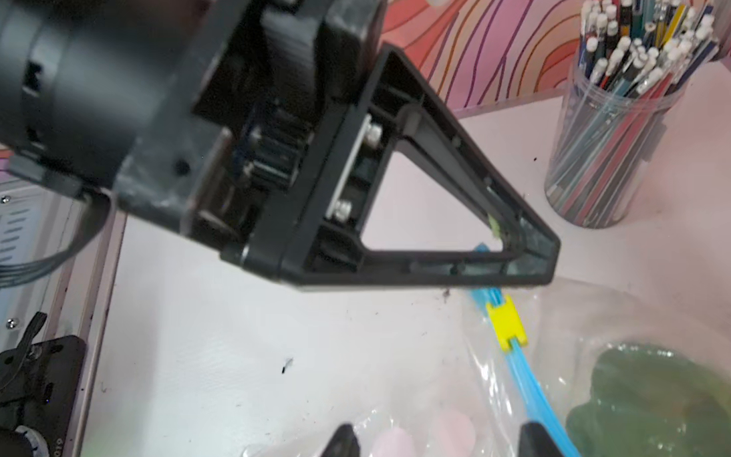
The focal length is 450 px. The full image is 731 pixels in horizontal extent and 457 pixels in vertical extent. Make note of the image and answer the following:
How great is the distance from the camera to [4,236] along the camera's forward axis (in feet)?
1.67

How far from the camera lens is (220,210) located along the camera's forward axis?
4.15 inches

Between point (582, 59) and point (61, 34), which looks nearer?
point (61, 34)

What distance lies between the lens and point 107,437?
0.39 metres

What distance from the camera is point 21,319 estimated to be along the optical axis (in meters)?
0.45

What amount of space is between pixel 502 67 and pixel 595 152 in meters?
0.23

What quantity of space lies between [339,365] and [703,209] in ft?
1.20

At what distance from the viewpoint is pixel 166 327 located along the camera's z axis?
0.43 meters

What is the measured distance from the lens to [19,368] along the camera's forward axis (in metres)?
0.41

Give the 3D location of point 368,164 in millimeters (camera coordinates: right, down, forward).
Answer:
(2, -18, 131)

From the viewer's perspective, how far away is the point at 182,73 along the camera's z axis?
0.09m

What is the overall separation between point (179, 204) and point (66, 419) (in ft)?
1.27

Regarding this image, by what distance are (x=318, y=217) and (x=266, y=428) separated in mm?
295

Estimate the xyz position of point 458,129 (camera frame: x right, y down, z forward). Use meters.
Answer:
(0.030, -0.029, 0.137)

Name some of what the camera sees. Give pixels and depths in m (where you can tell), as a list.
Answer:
- blue zip track [538,395]
- yellow slider [505,325]: 0.132 m
- pen cup [615,140]: 0.320 m

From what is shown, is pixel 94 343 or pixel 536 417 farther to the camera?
pixel 94 343

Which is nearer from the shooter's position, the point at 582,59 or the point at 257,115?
the point at 257,115

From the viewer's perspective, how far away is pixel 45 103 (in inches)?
4.65
